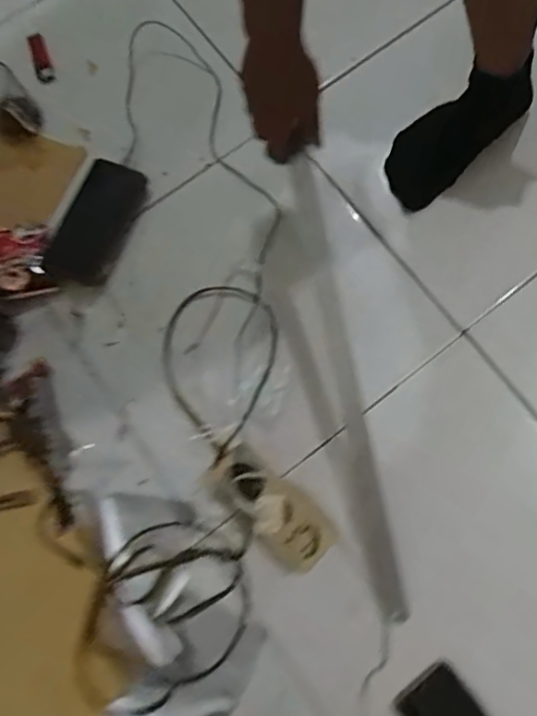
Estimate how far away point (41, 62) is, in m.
0.837
